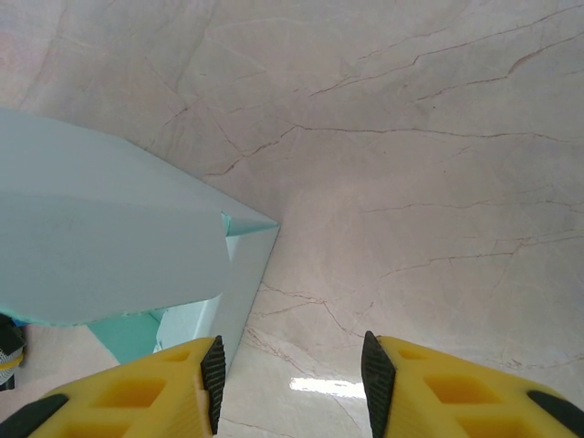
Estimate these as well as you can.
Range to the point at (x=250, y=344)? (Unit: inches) 7.6
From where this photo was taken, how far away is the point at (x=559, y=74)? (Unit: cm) 11.9
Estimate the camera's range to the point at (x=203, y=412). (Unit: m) 0.075
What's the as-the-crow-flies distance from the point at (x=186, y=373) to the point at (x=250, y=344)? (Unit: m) 0.128
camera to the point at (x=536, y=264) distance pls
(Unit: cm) 12.3
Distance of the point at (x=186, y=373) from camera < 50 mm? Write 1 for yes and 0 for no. 0
